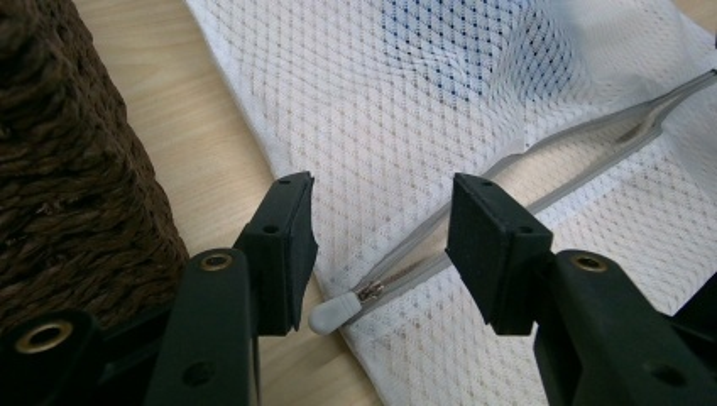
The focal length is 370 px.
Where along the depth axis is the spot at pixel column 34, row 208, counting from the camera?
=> 67 millimetres
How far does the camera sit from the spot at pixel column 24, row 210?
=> 67 millimetres
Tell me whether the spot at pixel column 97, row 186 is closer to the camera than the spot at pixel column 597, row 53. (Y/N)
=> Y
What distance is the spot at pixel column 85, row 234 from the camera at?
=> 80 millimetres
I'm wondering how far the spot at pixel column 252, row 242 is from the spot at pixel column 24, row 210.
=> 41 millimetres
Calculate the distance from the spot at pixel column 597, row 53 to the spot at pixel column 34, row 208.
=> 322 millimetres
